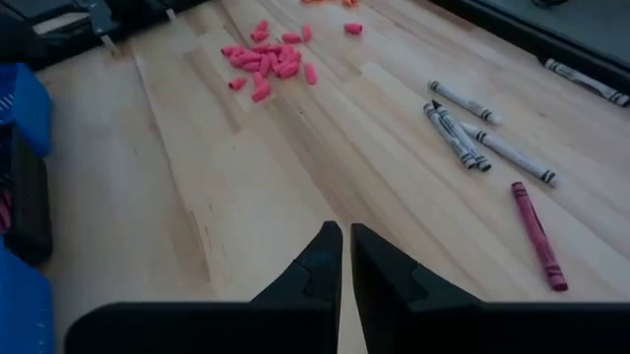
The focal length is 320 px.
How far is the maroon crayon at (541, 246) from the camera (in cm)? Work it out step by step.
True size ≈ 8.1 cm
Edge pixels: (515, 182), (560, 291)
Apparent size = √((560 − 515)² + (291 − 182)²) = 118 px
Distance from the camera = focal length × true size ÷ apparent size = 320 × 8.1 ÷ 118 = 22.0 cm
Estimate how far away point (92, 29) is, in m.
0.501
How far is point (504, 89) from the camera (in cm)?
31.3
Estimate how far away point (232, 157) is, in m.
0.318
